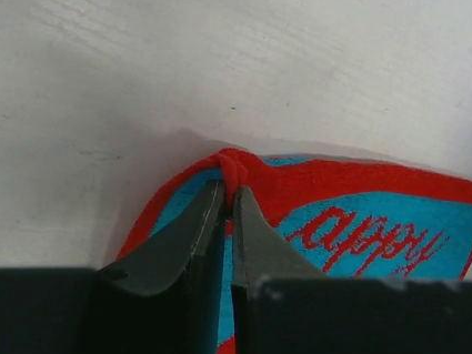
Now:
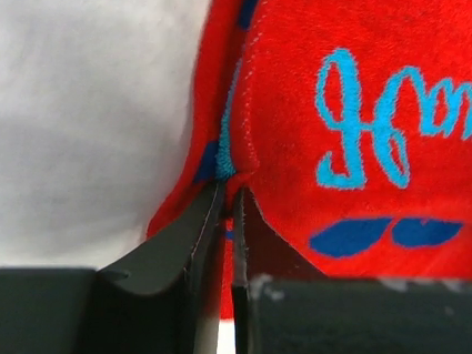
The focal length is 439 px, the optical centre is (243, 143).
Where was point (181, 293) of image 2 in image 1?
on the gripper
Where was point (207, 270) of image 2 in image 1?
on the gripper
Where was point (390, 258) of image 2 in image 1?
out of view
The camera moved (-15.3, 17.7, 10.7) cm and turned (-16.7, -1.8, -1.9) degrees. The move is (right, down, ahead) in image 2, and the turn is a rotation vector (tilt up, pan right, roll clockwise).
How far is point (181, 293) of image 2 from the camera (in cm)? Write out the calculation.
In image 1: it moves with the camera, so can't triangulate
Depth ≈ 6.2 cm
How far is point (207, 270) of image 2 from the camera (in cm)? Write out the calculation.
In image 1: it moves with the camera, so can't triangulate
Depth ≈ 8.8 cm
